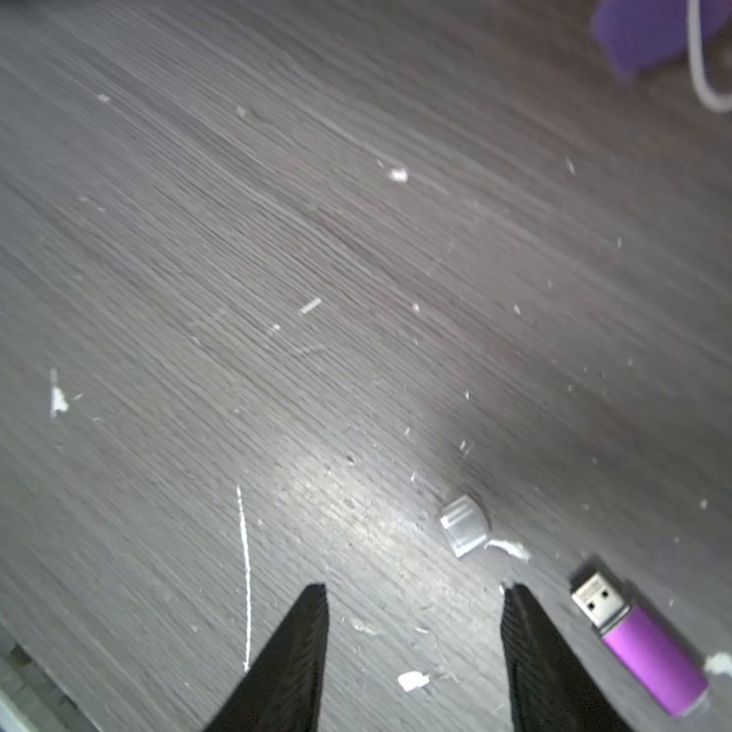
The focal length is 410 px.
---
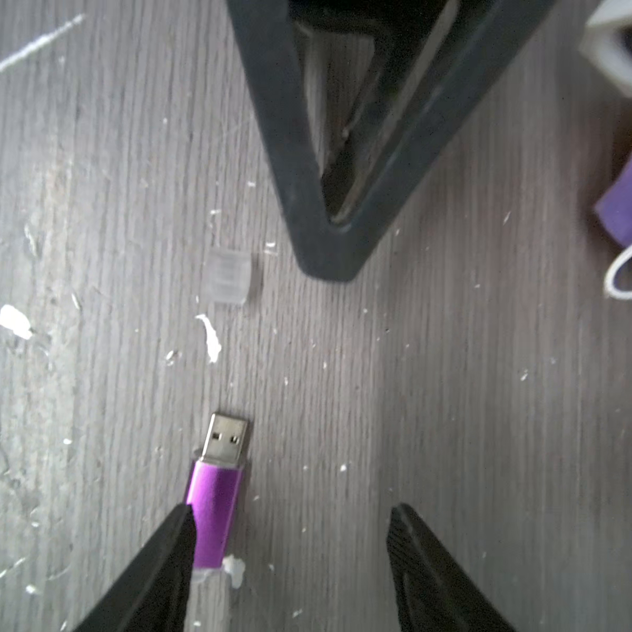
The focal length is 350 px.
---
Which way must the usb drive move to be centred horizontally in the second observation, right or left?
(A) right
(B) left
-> (A) right
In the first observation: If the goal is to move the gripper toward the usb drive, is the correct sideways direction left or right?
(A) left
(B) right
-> (B) right
